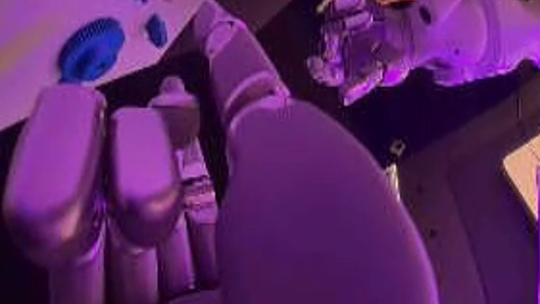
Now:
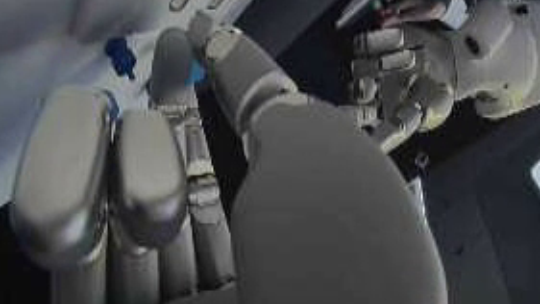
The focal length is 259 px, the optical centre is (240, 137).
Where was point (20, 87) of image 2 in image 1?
out of view
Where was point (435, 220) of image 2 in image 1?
[410, 206]
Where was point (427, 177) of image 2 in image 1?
[402, 164]
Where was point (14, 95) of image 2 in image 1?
[51, 1]
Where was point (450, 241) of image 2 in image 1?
[423, 225]
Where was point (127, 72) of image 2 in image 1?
out of view
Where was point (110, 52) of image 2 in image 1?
out of view
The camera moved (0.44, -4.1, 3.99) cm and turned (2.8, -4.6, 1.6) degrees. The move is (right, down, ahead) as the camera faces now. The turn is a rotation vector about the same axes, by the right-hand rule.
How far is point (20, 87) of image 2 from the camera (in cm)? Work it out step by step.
Same point in image 1: out of view, so can't triangulate
Estimated depth ≈ 9.9 cm
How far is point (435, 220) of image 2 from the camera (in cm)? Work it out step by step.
Same point in image 1: (410, 206)
Lens distortion: too large to triangulate
Estimated depth ≈ 210.0 cm
